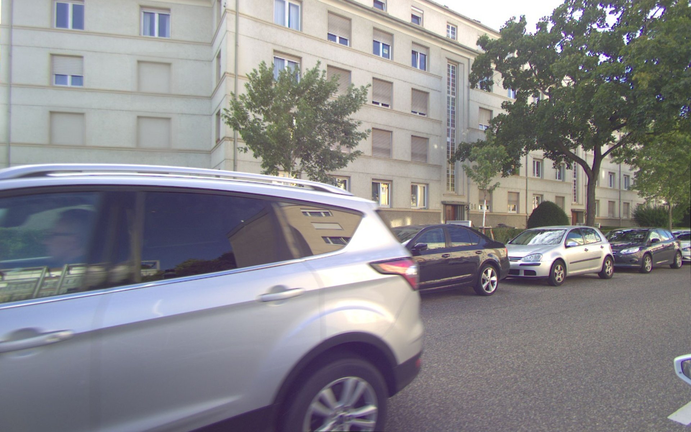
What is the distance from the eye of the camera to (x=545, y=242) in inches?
349

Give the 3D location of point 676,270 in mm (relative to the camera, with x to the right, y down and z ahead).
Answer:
(9940, 1523, 10738)

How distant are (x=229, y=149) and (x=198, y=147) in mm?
4169

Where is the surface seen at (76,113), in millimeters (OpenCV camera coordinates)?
(-14819, -5493, 19318)

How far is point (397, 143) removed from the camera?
75.0 feet

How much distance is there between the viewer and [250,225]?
72.2 inches

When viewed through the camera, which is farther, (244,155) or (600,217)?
(600,217)

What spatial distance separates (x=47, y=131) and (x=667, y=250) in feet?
94.7

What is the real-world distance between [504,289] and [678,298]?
314 cm

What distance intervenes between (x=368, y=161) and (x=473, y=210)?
33.4ft

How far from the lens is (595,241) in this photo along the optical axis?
1003cm

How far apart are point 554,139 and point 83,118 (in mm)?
25682

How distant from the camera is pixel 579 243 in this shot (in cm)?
949

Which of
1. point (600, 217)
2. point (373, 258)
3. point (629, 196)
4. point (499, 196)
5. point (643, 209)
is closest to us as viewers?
point (373, 258)

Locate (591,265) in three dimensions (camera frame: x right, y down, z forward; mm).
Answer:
(6680, 1248, 9712)

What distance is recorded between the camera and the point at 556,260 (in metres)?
8.85

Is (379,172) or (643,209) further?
(643,209)

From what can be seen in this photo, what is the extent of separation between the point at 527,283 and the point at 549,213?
17.2m

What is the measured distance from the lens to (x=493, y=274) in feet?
24.6

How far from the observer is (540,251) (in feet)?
28.3

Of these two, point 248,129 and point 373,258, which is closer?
point 373,258

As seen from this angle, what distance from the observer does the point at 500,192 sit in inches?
1123

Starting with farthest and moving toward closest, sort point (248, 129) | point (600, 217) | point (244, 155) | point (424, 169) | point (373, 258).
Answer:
point (600, 217) → point (424, 169) → point (244, 155) → point (248, 129) → point (373, 258)
